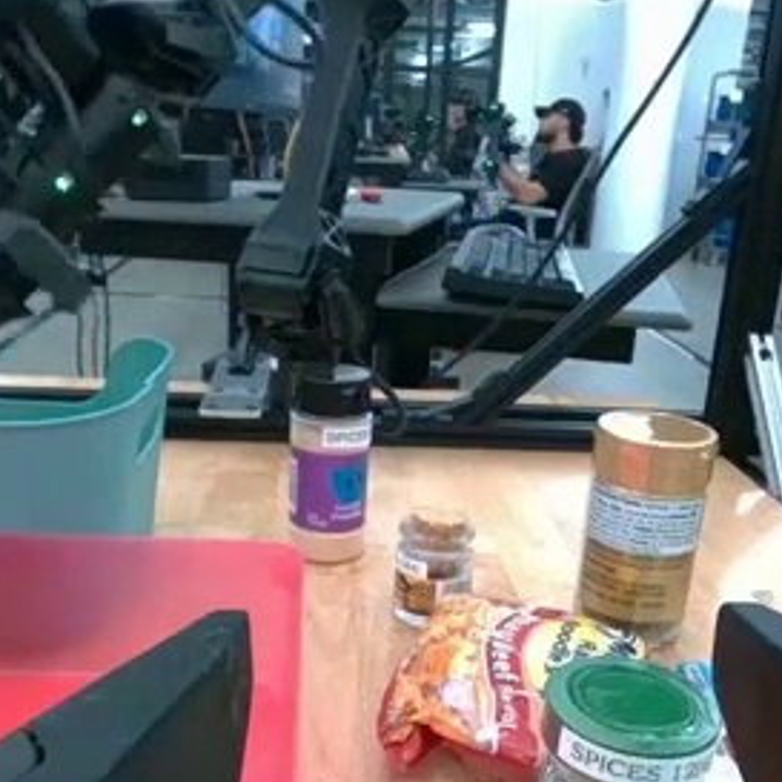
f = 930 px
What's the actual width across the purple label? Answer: 0.043 metres
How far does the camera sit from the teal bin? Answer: 0.390 metres
